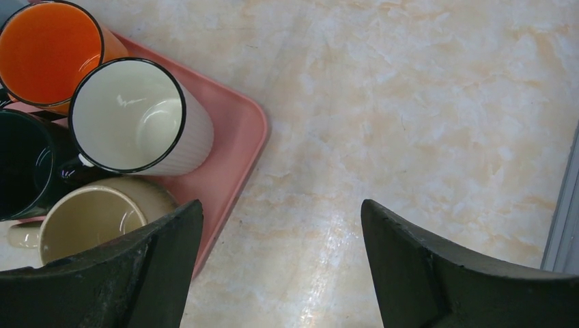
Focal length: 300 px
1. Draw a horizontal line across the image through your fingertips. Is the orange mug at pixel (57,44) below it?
No.
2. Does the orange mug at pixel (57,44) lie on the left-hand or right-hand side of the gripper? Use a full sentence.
For alignment with the orange mug at pixel (57,44), the direction of travel is left.
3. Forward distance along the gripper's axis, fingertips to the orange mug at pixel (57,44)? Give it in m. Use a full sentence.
In the gripper's forward direction, the gap from the tips to the orange mug at pixel (57,44) measures 0.178 meters.
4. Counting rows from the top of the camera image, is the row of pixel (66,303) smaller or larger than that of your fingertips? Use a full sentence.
The row number is larger for pixel (66,303).
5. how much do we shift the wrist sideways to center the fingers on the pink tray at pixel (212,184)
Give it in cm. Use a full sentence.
The sideways correction needed to align the end effector with the pink tray at pixel (212,184) is 7.8 centimeters to the left.
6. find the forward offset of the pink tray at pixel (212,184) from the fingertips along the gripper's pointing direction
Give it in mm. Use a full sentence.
The approach depth from the fingertips to the pink tray at pixel (212,184) is about 106 millimeters.
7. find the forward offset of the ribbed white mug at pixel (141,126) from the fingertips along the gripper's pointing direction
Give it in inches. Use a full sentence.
Depth-wise, along the approach, the ribbed white mug at pixel (141,126) lies in front of the fingers by 6.1 inches.
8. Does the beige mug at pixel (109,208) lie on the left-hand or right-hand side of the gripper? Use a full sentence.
To line up with the beige mug at pixel (109,208), the gripper must shift left.
